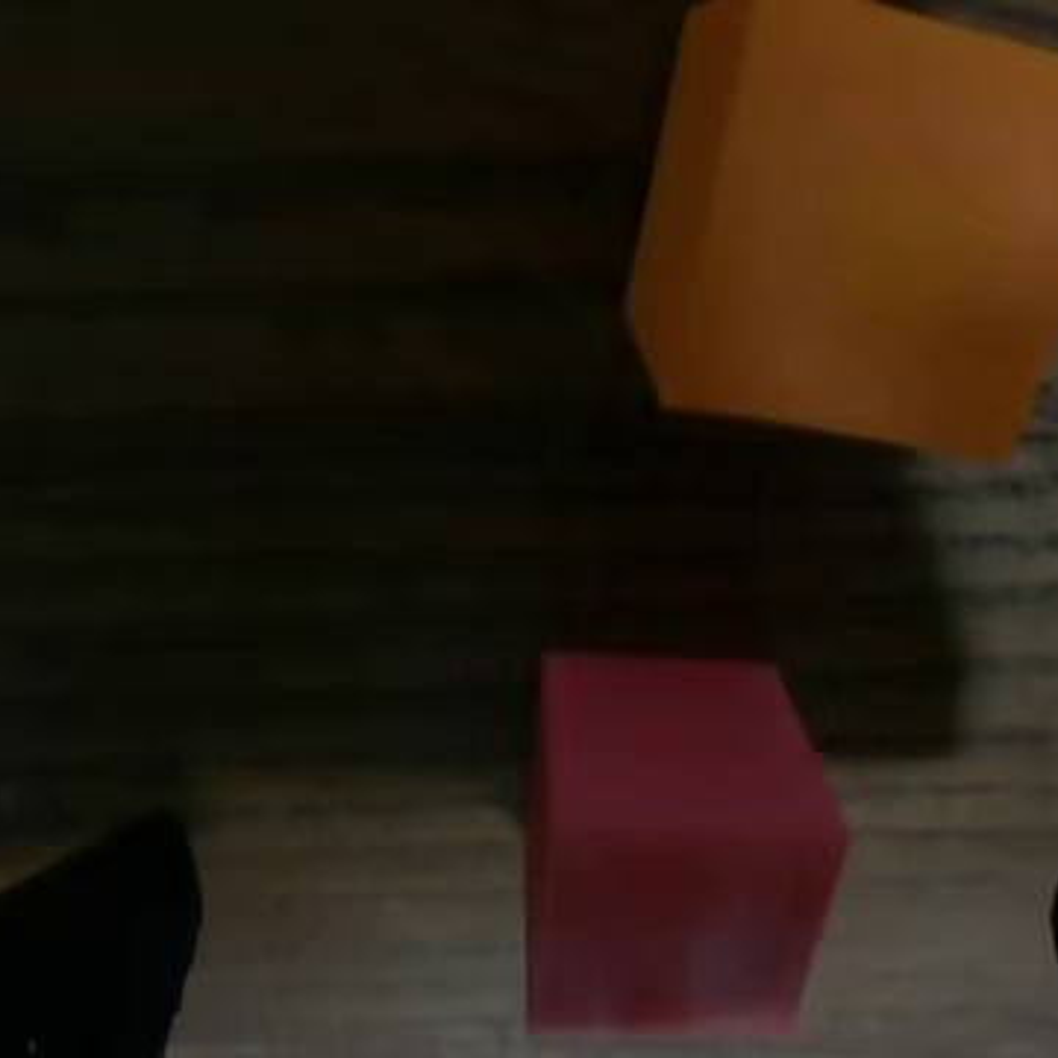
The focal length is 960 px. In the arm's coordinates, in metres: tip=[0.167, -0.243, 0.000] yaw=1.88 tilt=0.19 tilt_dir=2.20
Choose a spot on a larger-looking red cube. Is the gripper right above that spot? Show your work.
Larger-looking red cube: at (689, 839)
Where the gripper would land: (616, 883)
Error right in the picture: about 0.005 m
Error up in the picture: about 0.017 m
Picture right, in the arm's axes = (cos(yaw), sin(yaw)) = (cos(1.88), sin(1.88)) = (-0.304, 0.953)
Picture up, in the arm's axes = (-sin(yaw), cos(yaw)) = (-0.953, -0.304)
Move = error right * picture right + error up * picture up = 0.005 * (-0.304, 0.953) + 0.017 * (-0.953, -0.304) = (-0.018, 0.000) m
New position = tip + move = (0.167, -0.243) + (-0.018, 0.000) = (0.149, -0.243) m
Distance to move = sqrt((-0.018)^2 + 0.000^2) = 0.018 m
Lined up (within 0.02 m)? 0.018 < 0.02, so yes
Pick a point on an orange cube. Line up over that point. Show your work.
Orange cube: at (900, 148)
Where the gripper would land: (616, 883)
Error right in the picture: about 0.016 m
Error up in the picture: about 0.069 m
Picture right, in the arm's axes = (cos(yaw), sin(yaw)) = (cos(1.88), sin(1.88)) = (-0.304, 0.953)
Picture up, in the arm's axes = (-sin(yaw), cos(yaw)) = (-0.953, -0.304)
Move = error right * picture right + error up * picture up = 0.016 * (-0.304, 0.953) + 0.069 * (-0.953, -0.304) = (-0.071, -0.006) m
New position = tip + move = (0.167, -0.243) + (-0.071, -0.006) = (0.096, -0.249) m
Distance to move = sqrt((-0.071)^2 + (-0.006)^2) = 0.071 m
Lined up before moving (within 0.02 m)? 0.071 >= 0.02, so no
